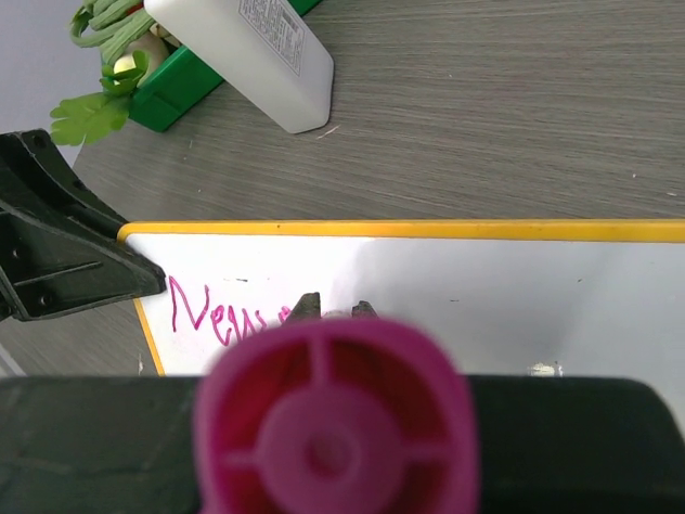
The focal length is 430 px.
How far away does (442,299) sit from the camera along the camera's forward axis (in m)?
0.153

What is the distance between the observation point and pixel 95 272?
0.768ft

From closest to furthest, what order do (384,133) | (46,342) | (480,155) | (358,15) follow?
1. (480,155)
2. (384,133)
3. (358,15)
4. (46,342)

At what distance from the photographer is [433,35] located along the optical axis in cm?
34.8

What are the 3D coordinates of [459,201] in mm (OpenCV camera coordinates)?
(82, -39, 299)

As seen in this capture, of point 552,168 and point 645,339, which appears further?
point 552,168

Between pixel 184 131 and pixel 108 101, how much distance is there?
81mm

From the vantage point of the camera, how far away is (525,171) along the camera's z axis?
0.282m

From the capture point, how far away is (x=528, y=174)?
0.280 meters

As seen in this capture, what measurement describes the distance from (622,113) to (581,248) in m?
0.191

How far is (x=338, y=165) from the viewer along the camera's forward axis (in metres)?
0.362

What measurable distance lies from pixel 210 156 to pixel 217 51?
17.1 cm

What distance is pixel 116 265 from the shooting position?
230mm

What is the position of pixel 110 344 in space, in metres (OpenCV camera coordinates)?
(-0.250, 0.094, 0.453)

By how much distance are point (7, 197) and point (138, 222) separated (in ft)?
0.210

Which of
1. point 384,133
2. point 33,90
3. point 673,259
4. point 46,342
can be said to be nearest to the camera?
point 673,259

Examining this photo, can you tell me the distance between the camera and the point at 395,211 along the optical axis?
32.3cm

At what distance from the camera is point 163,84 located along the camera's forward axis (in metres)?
0.440

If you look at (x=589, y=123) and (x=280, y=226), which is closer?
(x=280, y=226)

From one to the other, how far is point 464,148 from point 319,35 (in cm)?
20.9

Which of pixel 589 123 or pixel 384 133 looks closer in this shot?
pixel 589 123

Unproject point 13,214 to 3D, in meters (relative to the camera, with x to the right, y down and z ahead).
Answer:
(-0.172, -0.022, 0.220)

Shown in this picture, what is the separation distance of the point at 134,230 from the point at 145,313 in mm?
55
